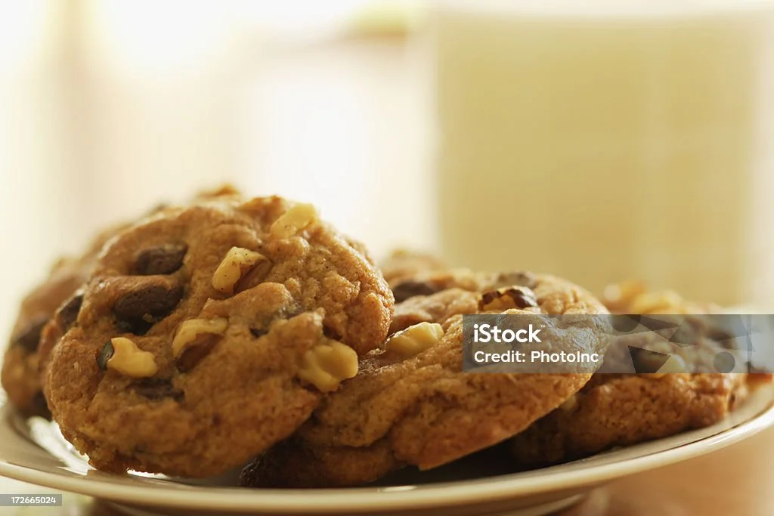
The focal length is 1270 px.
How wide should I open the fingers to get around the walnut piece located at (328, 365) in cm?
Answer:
About 0.9 cm.
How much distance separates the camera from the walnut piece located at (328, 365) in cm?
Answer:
About 24.5 cm.
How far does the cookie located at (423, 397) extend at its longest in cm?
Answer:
About 7.7 cm.
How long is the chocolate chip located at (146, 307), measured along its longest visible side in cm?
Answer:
About 1.5 cm.
